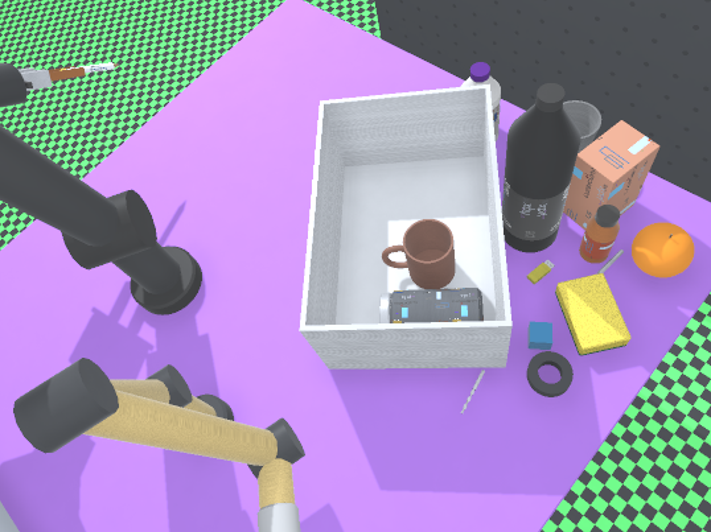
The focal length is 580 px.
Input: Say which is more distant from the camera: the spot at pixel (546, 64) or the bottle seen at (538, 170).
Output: the spot at pixel (546, 64)
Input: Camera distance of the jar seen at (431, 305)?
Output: approx. 81.8 cm
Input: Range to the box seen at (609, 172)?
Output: approx. 77.5 cm
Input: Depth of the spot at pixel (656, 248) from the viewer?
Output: approx. 80.4 cm
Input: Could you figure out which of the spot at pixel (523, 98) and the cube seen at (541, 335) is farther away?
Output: the spot at pixel (523, 98)
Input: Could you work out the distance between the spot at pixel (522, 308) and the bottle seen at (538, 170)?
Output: approx. 24.0 cm
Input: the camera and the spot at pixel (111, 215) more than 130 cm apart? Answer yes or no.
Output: no
